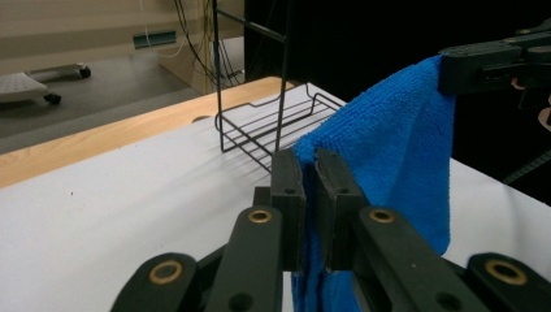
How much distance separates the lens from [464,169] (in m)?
0.439

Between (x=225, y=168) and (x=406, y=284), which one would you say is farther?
(x=225, y=168)

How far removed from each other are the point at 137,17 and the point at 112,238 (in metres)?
1.260

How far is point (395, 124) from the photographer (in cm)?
14.4

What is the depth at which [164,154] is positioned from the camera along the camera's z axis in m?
0.387

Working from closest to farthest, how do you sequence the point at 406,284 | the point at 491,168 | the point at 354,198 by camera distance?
1. the point at 406,284
2. the point at 354,198
3. the point at 491,168

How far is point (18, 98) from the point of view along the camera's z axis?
4.489 ft

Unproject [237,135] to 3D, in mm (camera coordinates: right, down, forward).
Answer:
(-58, -31, 441)

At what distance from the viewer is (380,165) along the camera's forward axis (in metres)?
0.142

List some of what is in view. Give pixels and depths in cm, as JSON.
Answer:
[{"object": "blue cloth", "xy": [397, 150], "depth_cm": 15.2}]

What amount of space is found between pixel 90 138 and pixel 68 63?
1009 millimetres

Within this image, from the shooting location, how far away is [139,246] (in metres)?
0.277

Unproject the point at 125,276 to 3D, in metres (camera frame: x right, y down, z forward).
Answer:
(-0.135, 0.109, 0.253)

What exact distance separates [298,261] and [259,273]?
0.031 meters

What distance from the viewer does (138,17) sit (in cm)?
123.6

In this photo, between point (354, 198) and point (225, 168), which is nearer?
point (354, 198)

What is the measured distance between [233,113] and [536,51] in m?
0.404

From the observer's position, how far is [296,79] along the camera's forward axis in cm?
158.1
